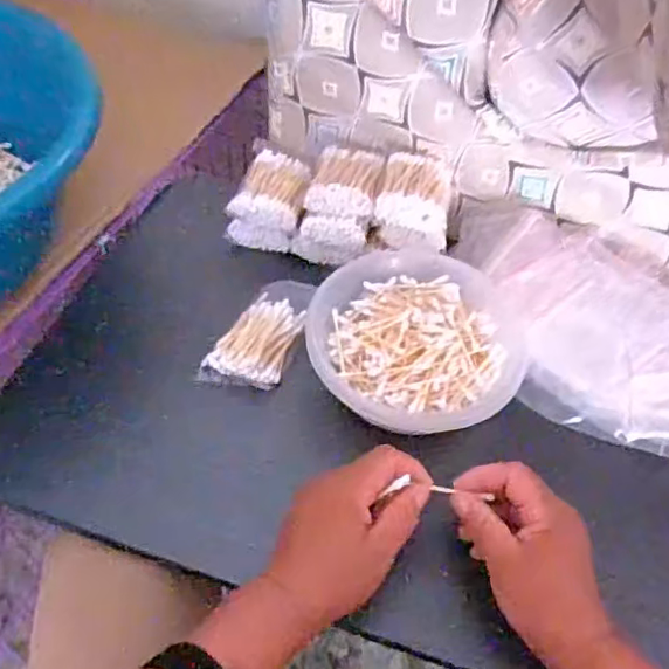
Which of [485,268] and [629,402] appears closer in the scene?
[629,402]

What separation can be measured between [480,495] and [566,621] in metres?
0.089

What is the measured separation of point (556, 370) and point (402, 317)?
5.20 inches

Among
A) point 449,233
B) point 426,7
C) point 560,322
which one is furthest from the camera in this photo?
point 449,233

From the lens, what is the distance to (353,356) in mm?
533

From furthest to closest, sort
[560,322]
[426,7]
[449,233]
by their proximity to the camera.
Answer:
[449,233] > [560,322] > [426,7]

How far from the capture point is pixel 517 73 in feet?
1.801

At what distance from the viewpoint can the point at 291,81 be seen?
1.994ft

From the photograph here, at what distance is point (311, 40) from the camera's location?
22.42 inches

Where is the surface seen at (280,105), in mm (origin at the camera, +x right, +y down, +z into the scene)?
(-50, -210, 634)

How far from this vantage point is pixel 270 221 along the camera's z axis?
0.616 meters

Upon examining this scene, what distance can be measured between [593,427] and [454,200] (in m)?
0.241

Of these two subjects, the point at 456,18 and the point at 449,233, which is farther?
the point at 449,233

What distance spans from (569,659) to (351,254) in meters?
0.367

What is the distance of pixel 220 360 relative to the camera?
1.822 feet

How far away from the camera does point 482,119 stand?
1.920 feet

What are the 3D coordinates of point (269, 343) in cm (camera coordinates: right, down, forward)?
(-5.3, 0.7, 56.2)

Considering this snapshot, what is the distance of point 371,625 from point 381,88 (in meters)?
0.422

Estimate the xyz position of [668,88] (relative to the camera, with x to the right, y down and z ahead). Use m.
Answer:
(0.201, -0.148, 0.415)

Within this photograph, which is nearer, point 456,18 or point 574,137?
point 456,18

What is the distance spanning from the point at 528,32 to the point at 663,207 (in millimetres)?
199

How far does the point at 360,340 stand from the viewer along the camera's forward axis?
53.8cm

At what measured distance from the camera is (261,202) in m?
0.612
